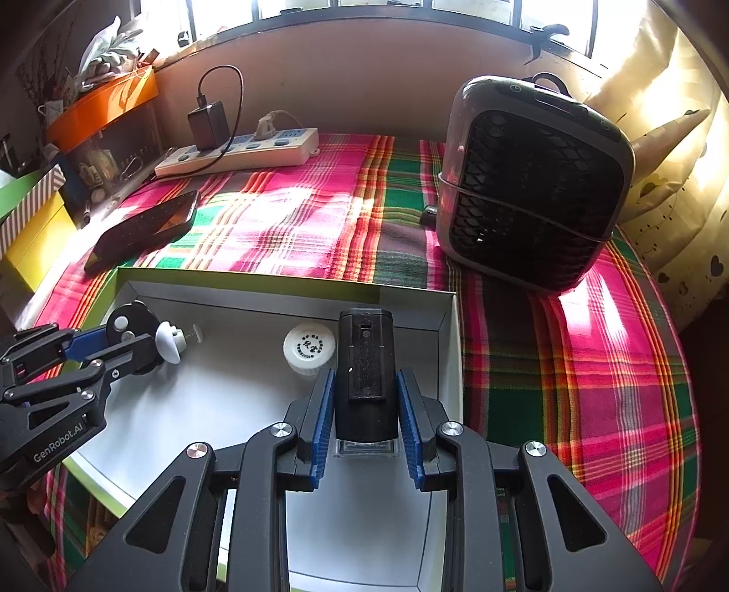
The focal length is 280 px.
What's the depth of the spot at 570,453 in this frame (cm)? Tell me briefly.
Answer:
Somewhere near 11.0cm.
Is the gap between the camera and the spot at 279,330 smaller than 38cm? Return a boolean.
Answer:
True
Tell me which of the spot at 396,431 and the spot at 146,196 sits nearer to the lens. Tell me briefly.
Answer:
The closer one is the spot at 396,431.
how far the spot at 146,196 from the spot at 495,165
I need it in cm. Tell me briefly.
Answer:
About 43.1cm.
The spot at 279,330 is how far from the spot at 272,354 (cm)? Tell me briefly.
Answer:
About 1.5cm, straight-line.
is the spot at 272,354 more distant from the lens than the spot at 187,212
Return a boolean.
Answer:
False
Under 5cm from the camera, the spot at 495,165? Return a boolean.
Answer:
False
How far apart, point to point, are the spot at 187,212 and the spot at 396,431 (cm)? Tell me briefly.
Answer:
They're about 26.9cm apart.
